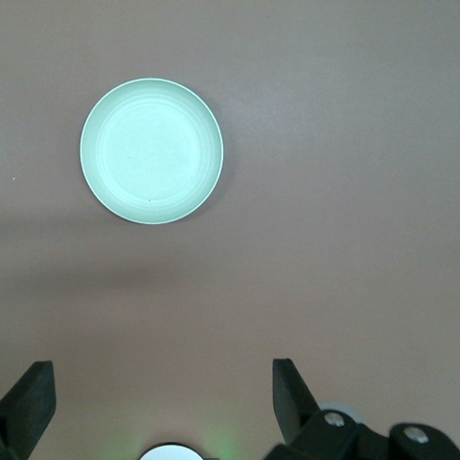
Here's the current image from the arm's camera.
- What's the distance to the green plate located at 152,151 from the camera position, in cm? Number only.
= 59.9
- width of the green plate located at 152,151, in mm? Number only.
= 229
